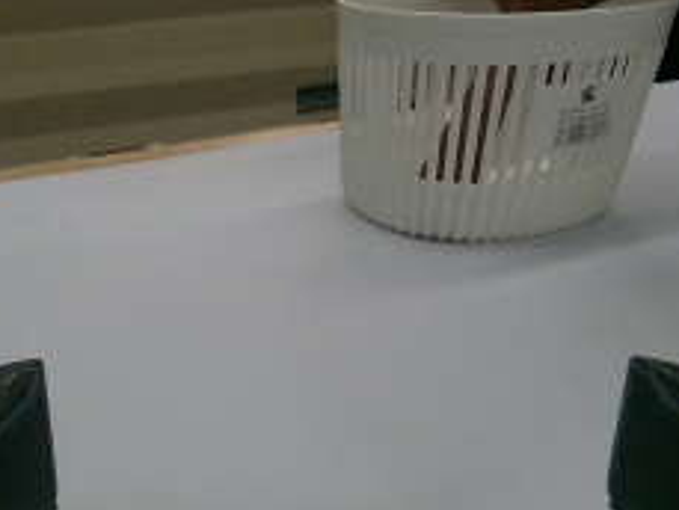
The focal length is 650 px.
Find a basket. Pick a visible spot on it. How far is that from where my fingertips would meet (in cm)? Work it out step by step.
Where the fingertips would meet: pixel (316, 392), depth: about 11.4 cm
Basket: pixel (499, 120), depth: about 27.3 cm
Ahead = object depth - fingertip depth = 27.3 - 11.4 = 15.9 cm
Right of the fingertips: about 9.2 cm
Down from the fingertips: about -10.5 cm
Total distance = sqrt(ahead^2 + right^2 + down^2) = sqrt(15.9^2 + 9.2^2 + (-10.5)^2) = 21.2 cm
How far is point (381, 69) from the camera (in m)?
0.29
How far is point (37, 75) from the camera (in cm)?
129.5
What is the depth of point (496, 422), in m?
0.20
